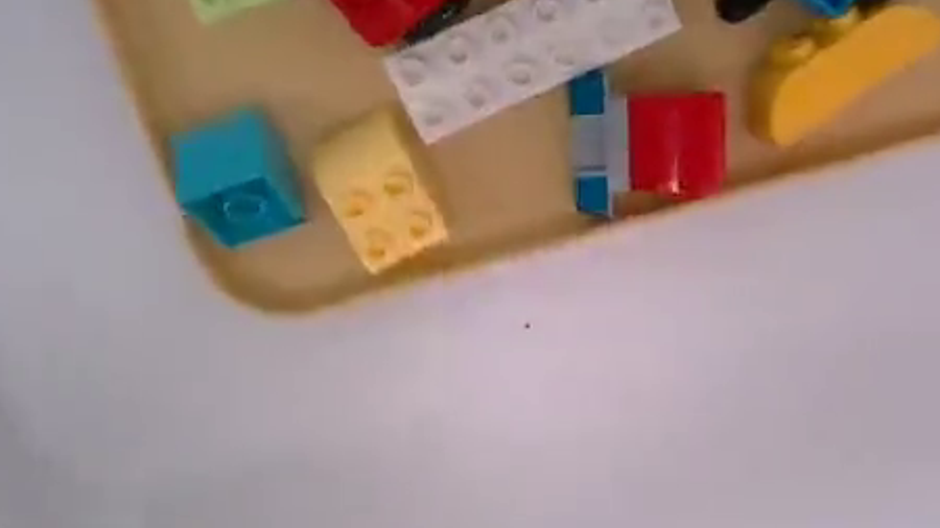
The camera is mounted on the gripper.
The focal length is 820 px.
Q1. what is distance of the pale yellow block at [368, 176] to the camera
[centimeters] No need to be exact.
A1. About 28 centimeters.

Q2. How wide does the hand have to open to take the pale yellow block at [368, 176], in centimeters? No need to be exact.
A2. About 3 centimeters.

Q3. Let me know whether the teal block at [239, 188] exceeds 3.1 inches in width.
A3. No.

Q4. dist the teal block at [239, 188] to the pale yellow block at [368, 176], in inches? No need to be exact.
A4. About 2 inches.

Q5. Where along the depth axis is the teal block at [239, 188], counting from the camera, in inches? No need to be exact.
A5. About 11 inches.

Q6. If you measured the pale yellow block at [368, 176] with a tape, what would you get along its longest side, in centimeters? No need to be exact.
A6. About 5 centimeters.

